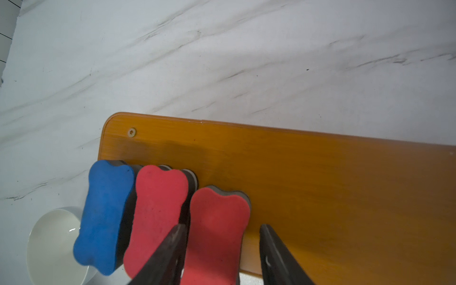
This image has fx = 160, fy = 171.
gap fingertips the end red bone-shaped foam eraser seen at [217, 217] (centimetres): 1
